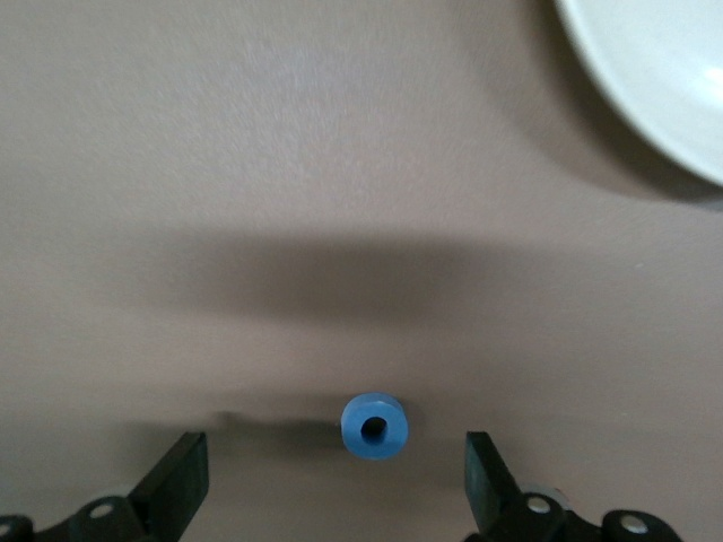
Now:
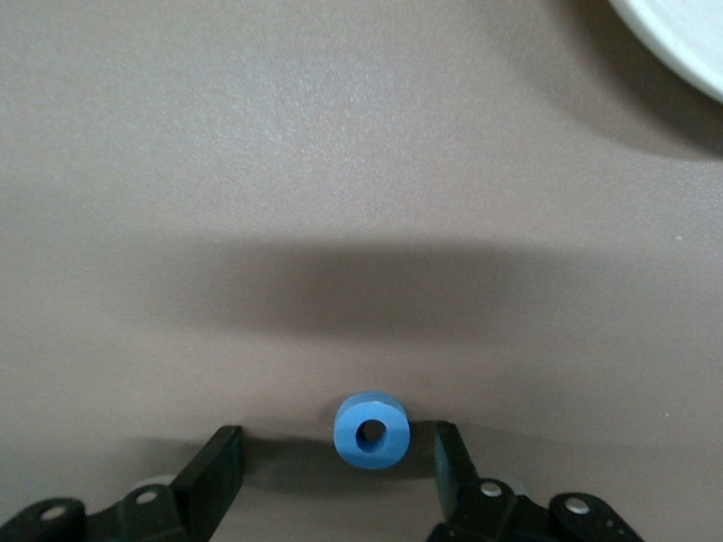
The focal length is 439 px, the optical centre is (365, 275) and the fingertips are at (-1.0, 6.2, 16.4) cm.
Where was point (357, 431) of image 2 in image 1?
[362, 427]
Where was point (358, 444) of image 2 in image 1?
[363, 438]
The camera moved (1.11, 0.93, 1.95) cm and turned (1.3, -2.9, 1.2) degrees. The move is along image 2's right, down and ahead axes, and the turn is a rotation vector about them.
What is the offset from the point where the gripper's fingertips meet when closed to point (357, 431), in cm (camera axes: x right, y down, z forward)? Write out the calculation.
Match in image 1: (362, 427)
Lens distortion: small
With the camera's turn undone = (362, 427) rotated by (-1.3, 2.9, -1.2) degrees = (388, 438)
Disparity in x = 388 − 357 = 31 px
Pixels from centre = 388 − 365 = 23 px
Depth = (focal length × move right − pixels from centre × move ahead) / disparity = (439 × 1.11 − 23 × 1.95) / 31 = (487.29 − 44.85) / 31 = 442.44 / 31 = 14.3 cm
Right of the camera = (x − centre x) × depth / focal length = (357 − 365) × 14.3 / 439 = -0.3 cm
Down from the camera = (y − centre y) × depth / focal length = (431 − 275) × 14.3 / 439 = 5.1 cm
From the fingertips = (right, down, depth) − fingertips = (-0.3, 5.1, 14.3) − (-1.0, 6.2, 16.4) = (0.7, -1.1, -2.1) cm
Would the fingertips close on that exact spot? maybe
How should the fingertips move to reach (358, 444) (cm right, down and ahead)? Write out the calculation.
Match in image 1: (363, 438)
Lens distortion: small
With the camera's turn undone = (363, 438) rotated by (-1.3, 2.9, -1.2) degrees = (389, 449)
Disparity in x = 389 − 358 = 31 px
Pixels from centre = 389 − 365 = 24 px
Depth = (focal length × move right − pixels from centre × move ahead) / disparity = (439 × 1.11 − 24 × 1.95) / 31 = (487.29 − 46.8) / 31 = 440.49 / 31 = 14.2 cm
Right of the camera = (x − centre x) × depth / focal length = (358 − 365) × 14.2 / 439 = -0.2 cm
Down from the camera = (y − centre y) × depth / focal length = (444 − 275) × 14.2 / 439 = 5.5 cm
From the fingertips = (right, down, depth) − fingertips = (-0.2, 5.5, 14.2) − (-1.0, 6.2, 16.4) = (0.8, -0.7, -2.2) cm
Would the fingertips close on that exact spot? yes
